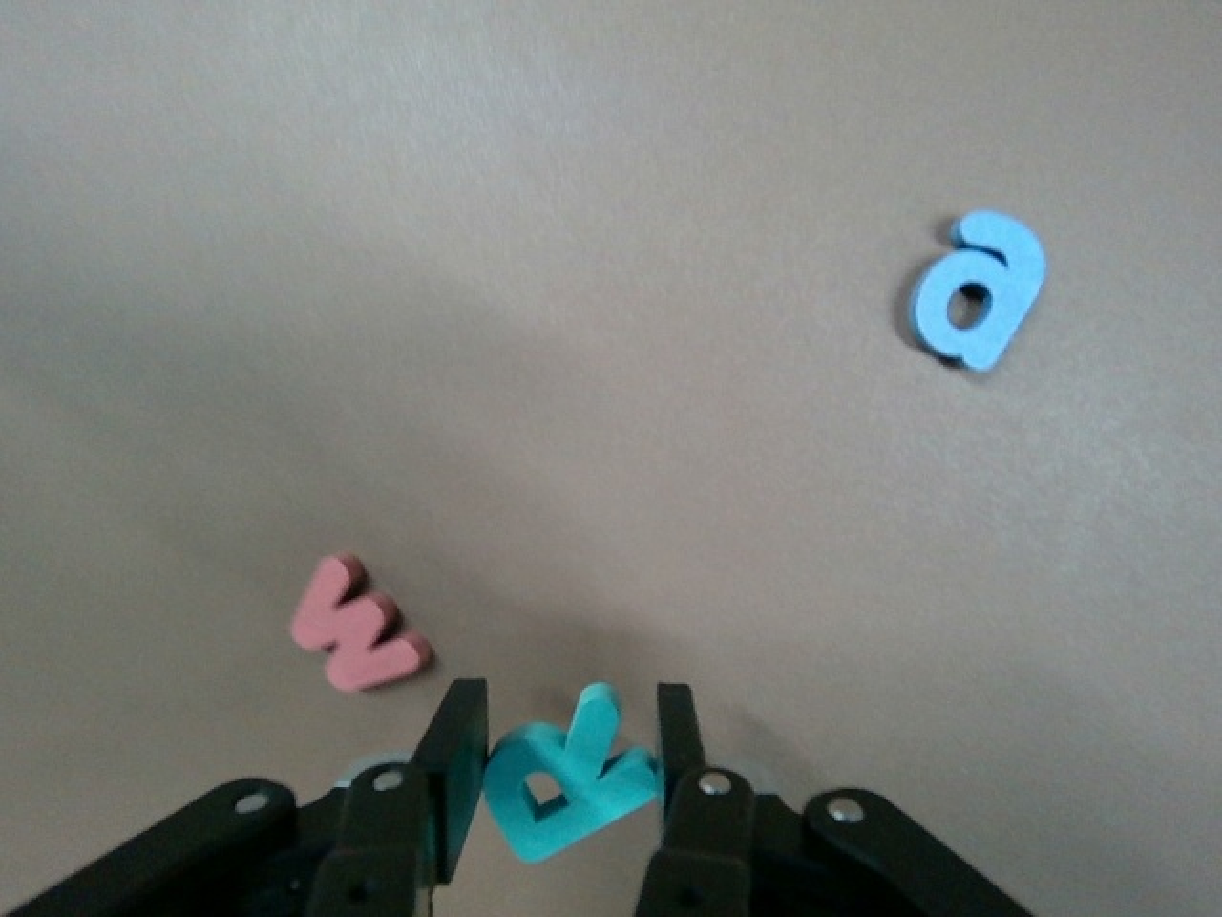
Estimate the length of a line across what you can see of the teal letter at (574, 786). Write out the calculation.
Real size ~ 2.5 cm
Opposite edges: (539, 722), (598, 830)
Apparent size = sqrt((598 - 539)**2 + (830 - 722)**2) = 123 px
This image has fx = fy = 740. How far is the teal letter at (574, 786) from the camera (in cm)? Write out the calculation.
Depth = focal length * real size / apparent size = 740 * 2.5 / 123 = 15.0 cm
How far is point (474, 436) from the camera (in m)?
0.19
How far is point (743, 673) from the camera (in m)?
0.19
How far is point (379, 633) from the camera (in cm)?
18.8
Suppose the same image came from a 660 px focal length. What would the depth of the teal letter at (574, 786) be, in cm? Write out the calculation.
Depth = focal length * real size / apparent size = 660 * 2.5 / 123 = 13.4 cm
